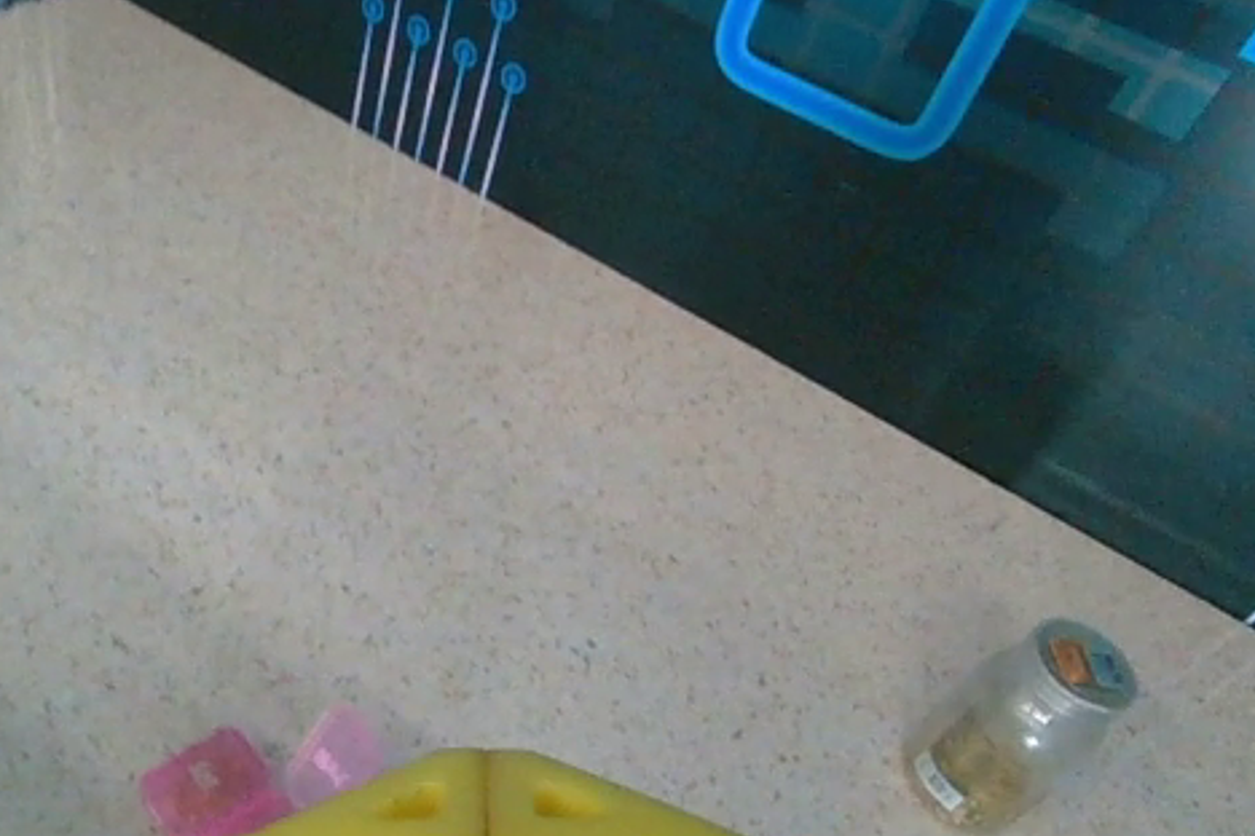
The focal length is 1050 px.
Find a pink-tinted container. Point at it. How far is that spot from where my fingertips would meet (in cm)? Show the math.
Where the fingertips would meet: pixel (488, 805), depth: about 9.3 cm
Pink-tinted container: pixel (210, 794), depth: about 36.0 cm
Forward = object depth - fingertip depth = 36.0 - 9.3 = 26.7 cm
Right of the fingertips: about -9.2 cm
Down from the fingertips: about 9.6 cm
Distance = sqrt(forward^2 + right^2 + down^2) = sqrt(26.7^2 + (-9.2)^2 + 9.6^2) = 29.8 cm
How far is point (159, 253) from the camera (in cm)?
59.3
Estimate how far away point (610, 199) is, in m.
0.646
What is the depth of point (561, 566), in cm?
49.0
